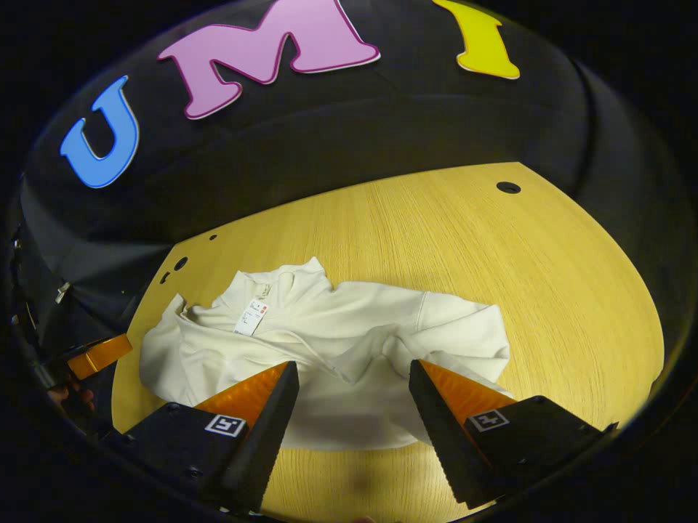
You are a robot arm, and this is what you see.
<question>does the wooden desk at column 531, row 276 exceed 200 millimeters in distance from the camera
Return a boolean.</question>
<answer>True</answer>
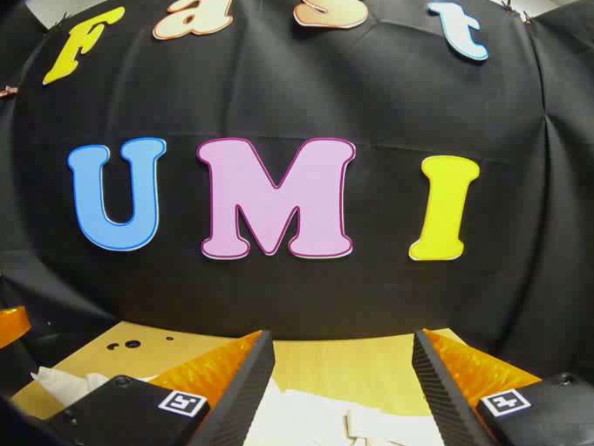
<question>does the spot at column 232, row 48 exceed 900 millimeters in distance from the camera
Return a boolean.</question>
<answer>False</answer>
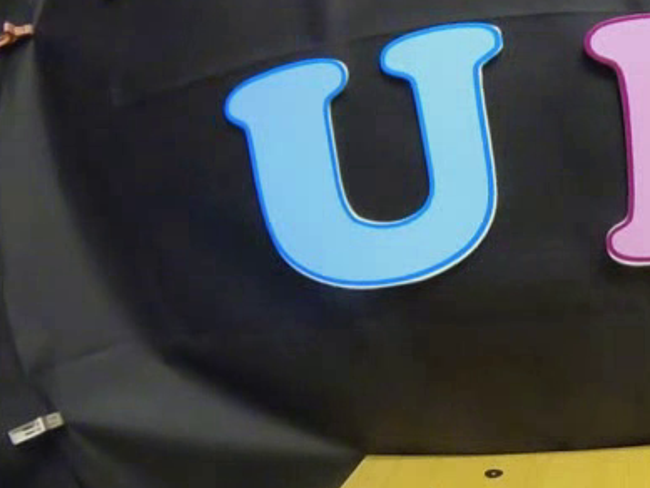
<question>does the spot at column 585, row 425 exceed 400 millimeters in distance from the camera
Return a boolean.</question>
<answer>True</answer>
